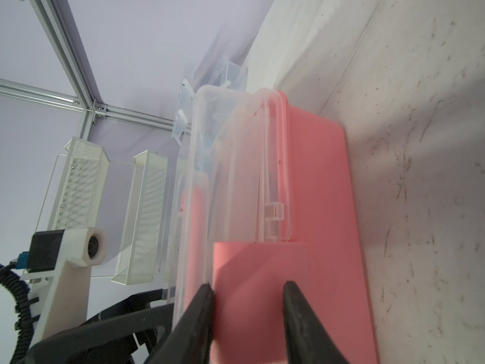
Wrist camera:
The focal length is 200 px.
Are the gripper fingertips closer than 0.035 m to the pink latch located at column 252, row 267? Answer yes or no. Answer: Yes.
